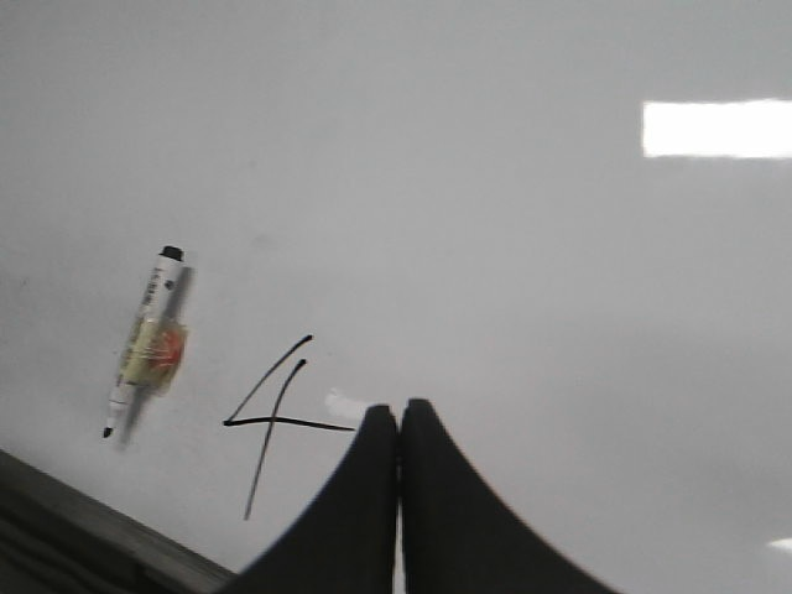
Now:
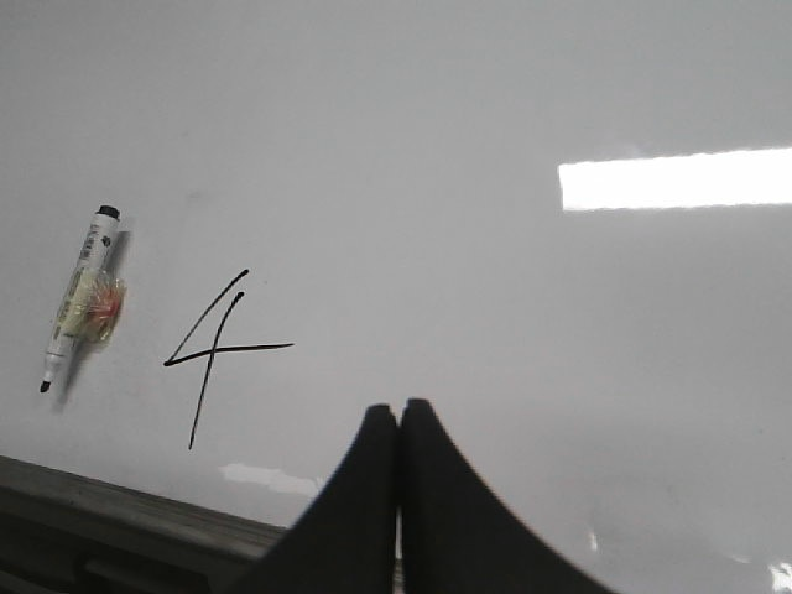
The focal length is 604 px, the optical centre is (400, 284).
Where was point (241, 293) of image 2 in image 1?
[303, 361]
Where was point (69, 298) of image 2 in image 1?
[132, 345]
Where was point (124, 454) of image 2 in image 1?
[183, 511]
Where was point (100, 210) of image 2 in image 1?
[164, 252]
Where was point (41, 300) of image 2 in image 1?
[105, 327]
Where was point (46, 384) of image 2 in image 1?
[108, 430]
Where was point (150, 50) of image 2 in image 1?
[216, 63]
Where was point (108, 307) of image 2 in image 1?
[169, 354]
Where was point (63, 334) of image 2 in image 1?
[126, 382]
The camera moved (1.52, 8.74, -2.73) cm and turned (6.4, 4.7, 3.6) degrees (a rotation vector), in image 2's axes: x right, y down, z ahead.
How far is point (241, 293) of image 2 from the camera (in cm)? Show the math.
Match in image 1: (303, 361)
Lens distortion: small
Corrected for the turn = (303, 361) rotated by (-6.4, -4.7, -3.6) degrees = (256, 441)
Parallax in y = 441 − 293 = 148 px
Pixels from centre = 441 − 284 = 157 px
Depth = (focal length × move down − pixels from centre × move ahead) ÷ parallax = (604 × 8.74 − 157 × (-2.73)) ÷ 148 = (5278.96 − (-428.61)) ÷ 148 = 5707.57 ÷ 148 = 38.6 cm
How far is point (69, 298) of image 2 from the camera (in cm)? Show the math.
Match in image 1: (132, 345)
Lens distortion: small
Corrected for the turn = (132, 345) rotated by (-6.4, -4.7, -3.6) degrees = (71, 438)
Parallax in y = 438 − 298 = 140 px
Pixels from centre = 438 − 284 = 154 px
Depth = (focal length × move down − pixels from centre × move ahead) ÷ parallax = (604 × 8.74 − 154 × (-2.73)) ÷ 140 = (5278.96 − (-420.42)) ÷ 140 = 5699.38 ÷ 140 = 40.7 cm
